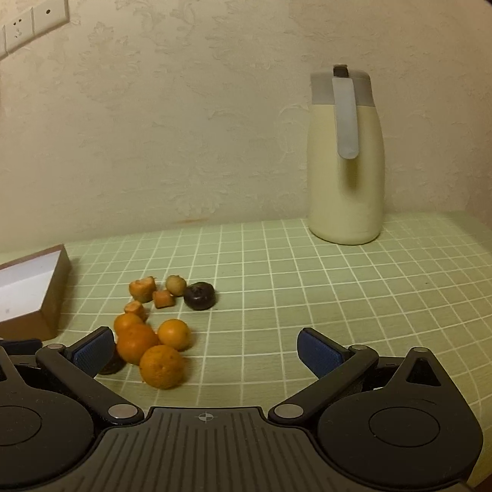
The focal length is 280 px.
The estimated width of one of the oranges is 1.7 inches.
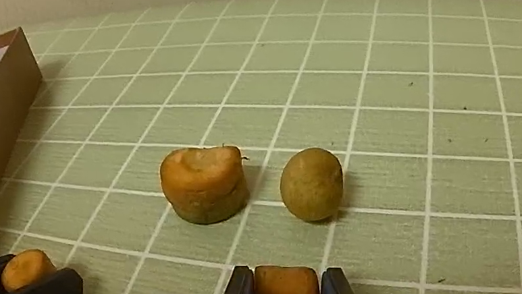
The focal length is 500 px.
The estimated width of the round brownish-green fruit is 1.0 inches.
